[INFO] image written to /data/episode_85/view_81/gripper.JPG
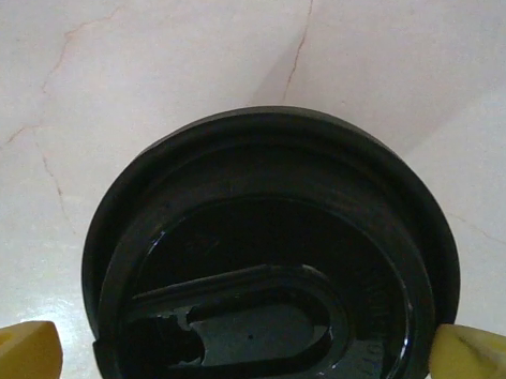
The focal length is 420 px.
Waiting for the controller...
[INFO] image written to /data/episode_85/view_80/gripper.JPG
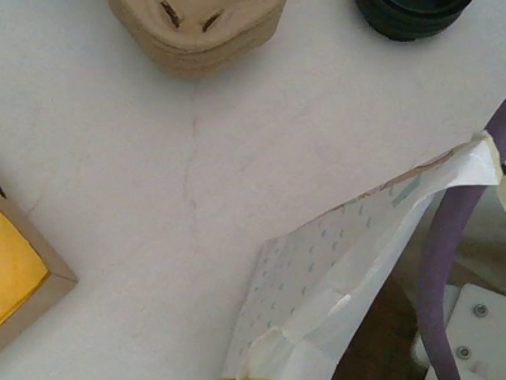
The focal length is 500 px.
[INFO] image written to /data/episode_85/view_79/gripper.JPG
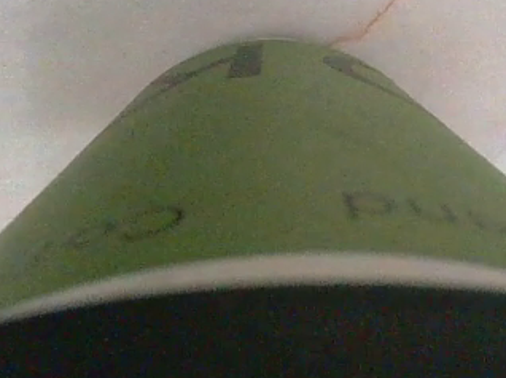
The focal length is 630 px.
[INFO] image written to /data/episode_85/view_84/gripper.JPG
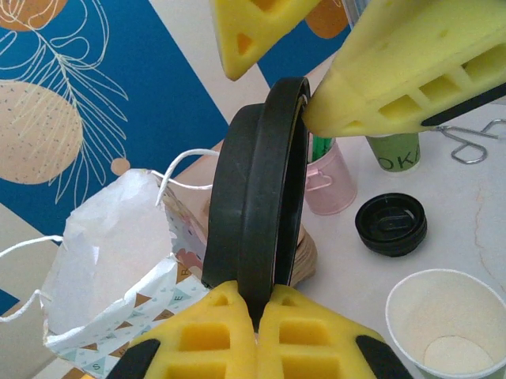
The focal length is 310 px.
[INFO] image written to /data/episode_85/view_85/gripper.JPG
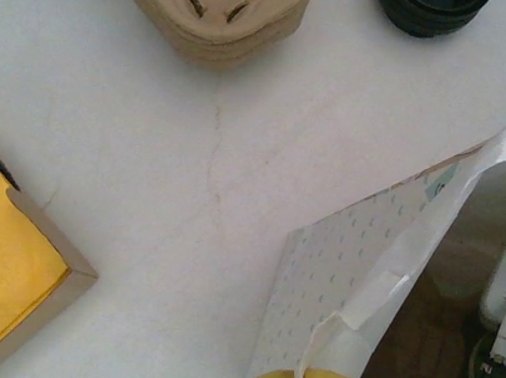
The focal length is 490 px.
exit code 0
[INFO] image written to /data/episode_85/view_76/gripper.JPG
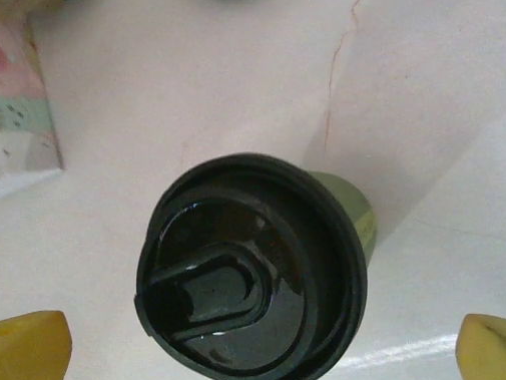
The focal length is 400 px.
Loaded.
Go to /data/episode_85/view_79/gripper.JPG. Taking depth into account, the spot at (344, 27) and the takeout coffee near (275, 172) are 6.4 centimetres apart.
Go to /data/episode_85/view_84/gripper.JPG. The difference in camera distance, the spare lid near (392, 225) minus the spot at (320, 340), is 35.9 centimetres.
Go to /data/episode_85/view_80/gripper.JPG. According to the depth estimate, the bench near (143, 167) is 35.9 centimetres from the camera.
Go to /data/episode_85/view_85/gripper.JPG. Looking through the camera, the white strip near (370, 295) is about 10.2 centimetres away.
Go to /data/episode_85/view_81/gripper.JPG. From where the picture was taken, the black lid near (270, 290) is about 8.3 centimetres away.
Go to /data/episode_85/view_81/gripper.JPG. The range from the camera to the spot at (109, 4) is 18.6 centimetres.
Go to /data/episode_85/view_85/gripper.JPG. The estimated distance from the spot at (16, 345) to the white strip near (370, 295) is 27.0 centimetres.
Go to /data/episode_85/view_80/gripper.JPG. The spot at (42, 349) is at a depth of 32.0 centimetres.
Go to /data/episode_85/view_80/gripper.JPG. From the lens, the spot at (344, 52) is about 39.9 centimetres away.
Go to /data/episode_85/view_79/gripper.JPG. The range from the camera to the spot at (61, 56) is 12.0 centimetres.
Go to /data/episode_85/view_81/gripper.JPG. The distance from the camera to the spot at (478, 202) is 20.2 centimetres.
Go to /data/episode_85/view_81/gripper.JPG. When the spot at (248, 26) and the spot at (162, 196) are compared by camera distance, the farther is the spot at (248, 26).
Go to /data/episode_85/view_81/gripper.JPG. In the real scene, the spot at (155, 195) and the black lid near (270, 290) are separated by 3.0 centimetres, point to point.
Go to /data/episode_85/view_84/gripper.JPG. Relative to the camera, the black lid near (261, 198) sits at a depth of 7.3 centimetres.
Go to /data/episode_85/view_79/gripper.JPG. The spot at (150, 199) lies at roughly 6.5 centimetres from the camera.
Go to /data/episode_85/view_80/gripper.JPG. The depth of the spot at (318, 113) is 38.3 centimetres.
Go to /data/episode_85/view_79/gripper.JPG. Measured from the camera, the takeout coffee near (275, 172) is 6.6 centimetres away.
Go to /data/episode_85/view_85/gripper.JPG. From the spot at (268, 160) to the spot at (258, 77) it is 6.5 centimetres.
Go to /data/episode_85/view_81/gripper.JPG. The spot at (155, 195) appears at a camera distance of 8.6 centimetres.
